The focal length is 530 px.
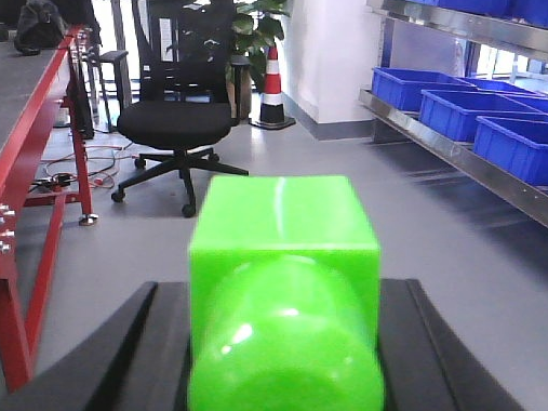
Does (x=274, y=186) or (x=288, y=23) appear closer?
(x=274, y=186)

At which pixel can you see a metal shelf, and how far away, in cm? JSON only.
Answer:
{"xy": [479, 171], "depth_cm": 211.8}

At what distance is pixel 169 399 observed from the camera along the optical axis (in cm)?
8.2

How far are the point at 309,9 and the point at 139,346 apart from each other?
3.11m

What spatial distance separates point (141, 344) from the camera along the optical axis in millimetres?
95

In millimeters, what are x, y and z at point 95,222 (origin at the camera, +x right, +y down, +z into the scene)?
(-747, 69, 2254)

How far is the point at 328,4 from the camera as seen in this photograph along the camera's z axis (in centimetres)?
278.2

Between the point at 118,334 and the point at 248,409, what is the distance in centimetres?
2.9

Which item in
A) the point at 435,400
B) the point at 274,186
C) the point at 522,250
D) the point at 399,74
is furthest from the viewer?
the point at 399,74

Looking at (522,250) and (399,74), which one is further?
(399,74)

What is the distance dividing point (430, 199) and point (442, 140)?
1.094 ft

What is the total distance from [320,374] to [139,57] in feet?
8.46

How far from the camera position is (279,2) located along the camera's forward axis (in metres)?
3.23

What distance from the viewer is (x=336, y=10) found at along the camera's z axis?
2.80 metres

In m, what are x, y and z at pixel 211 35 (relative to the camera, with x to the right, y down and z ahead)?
(-0.296, -0.801, 2.462)

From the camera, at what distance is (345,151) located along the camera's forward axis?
9.909 ft

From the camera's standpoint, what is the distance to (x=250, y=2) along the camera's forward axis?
10.602 feet

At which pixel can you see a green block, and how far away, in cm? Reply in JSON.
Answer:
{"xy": [284, 241], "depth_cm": 8.9}

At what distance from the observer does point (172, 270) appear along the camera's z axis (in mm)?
1954
